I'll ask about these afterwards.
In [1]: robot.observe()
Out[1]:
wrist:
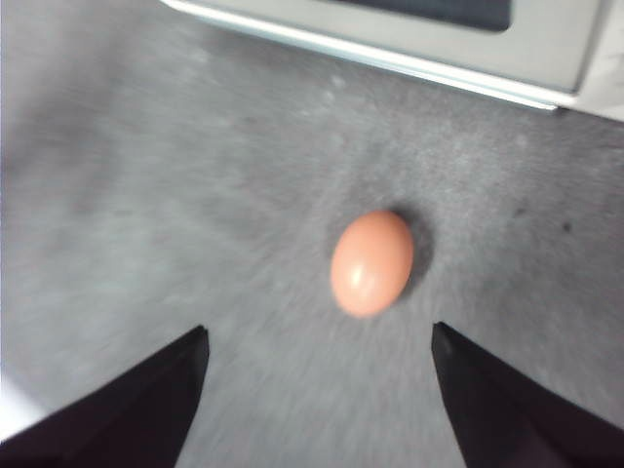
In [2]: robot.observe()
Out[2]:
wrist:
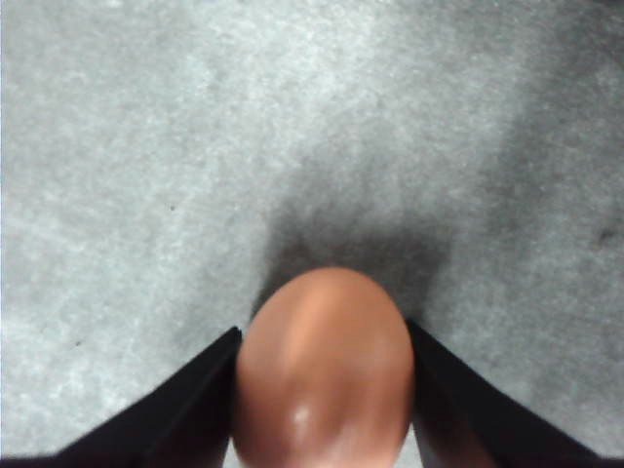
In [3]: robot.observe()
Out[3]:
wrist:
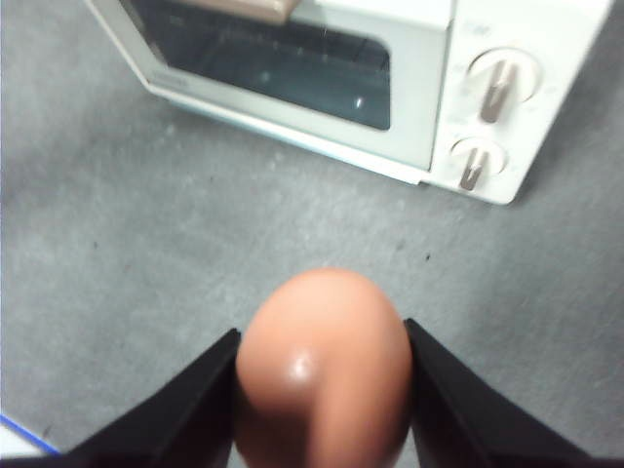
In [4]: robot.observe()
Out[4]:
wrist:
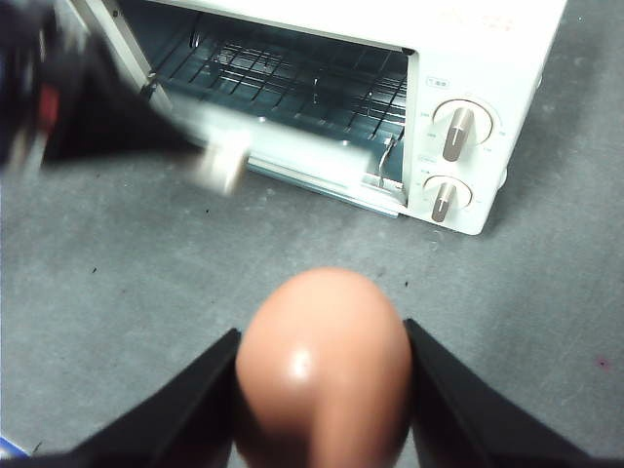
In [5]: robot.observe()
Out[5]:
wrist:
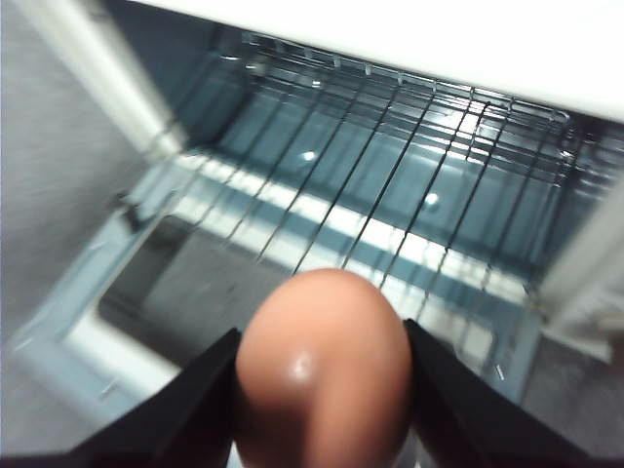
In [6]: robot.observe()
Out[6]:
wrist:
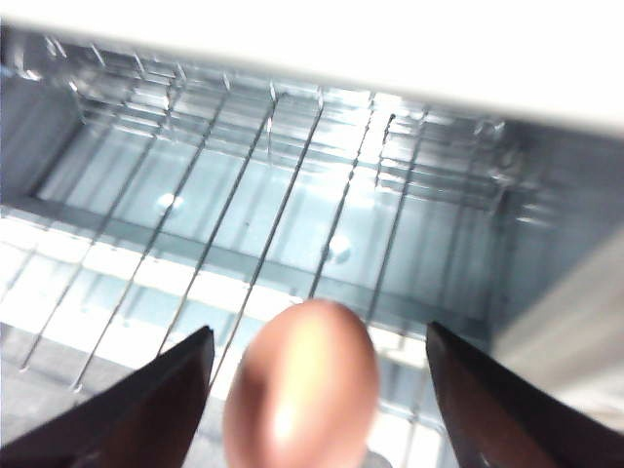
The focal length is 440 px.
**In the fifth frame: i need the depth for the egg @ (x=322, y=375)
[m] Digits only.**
0.088

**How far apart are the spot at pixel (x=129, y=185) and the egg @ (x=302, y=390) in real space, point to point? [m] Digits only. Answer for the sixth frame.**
0.210

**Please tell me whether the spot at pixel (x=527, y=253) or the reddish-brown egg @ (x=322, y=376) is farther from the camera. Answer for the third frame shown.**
spot at pixel (x=527, y=253)

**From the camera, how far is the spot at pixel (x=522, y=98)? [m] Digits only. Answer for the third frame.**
0.240

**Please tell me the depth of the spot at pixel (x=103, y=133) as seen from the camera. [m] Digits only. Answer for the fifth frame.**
0.427

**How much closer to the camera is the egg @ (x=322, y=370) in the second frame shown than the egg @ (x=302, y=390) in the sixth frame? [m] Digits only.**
0.024

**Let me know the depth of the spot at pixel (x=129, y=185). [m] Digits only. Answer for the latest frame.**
0.273

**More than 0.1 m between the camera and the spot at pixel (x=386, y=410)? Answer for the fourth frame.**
no

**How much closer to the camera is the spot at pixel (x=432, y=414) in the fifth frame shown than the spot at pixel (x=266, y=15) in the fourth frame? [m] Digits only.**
0.185

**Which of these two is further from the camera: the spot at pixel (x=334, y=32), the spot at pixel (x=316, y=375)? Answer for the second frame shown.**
spot at pixel (x=334, y=32)

